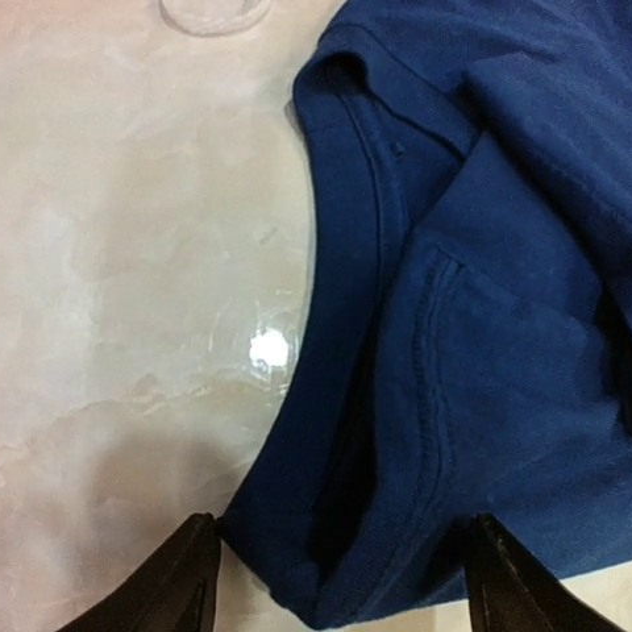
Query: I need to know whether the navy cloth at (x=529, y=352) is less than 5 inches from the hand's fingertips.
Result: Yes.
